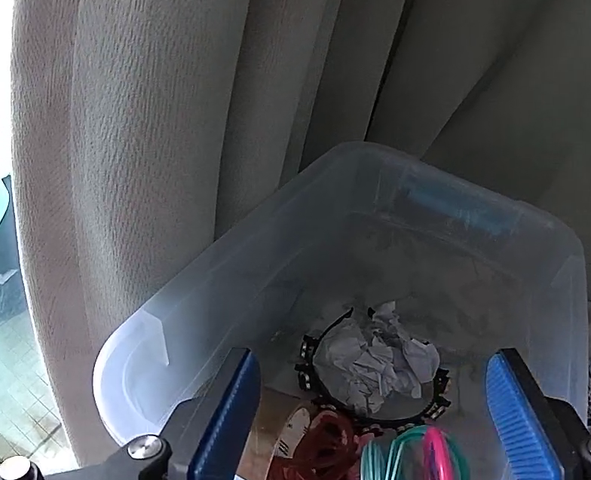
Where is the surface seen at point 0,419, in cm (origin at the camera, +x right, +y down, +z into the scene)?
(-61.9, 35.6, 75.5)

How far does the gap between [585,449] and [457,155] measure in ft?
1.426

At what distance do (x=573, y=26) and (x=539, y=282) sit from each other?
0.231m

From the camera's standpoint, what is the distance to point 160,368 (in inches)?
8.16

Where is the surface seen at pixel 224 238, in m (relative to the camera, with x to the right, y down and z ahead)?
(-0.039, -0.001, 0.248)

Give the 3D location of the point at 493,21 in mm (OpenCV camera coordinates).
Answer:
(180, -209, 373)

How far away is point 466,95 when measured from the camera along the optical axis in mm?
426

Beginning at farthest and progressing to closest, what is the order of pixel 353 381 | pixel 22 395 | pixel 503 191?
pixel 22 395 > pixel 503 191 > pixel 353 381

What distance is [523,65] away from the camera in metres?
0.373

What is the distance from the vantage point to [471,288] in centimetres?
48.8

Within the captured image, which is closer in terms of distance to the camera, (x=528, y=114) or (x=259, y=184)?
(x=259, y=184)

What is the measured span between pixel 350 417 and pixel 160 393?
0.540 feet

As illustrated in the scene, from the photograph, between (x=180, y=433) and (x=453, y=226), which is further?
(x=453, y=226)

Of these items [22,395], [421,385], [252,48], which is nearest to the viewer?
[252,48]

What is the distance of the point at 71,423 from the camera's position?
0.268m

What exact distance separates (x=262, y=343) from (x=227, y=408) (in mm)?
271

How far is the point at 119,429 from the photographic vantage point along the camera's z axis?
0.154 meters

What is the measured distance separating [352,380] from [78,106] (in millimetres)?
253

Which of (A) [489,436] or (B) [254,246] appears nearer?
(B) [254,246]

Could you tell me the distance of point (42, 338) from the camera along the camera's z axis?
0.755ft

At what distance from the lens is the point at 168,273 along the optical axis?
8.50 inches

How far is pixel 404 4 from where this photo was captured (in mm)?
381

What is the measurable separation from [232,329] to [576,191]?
0.369 m
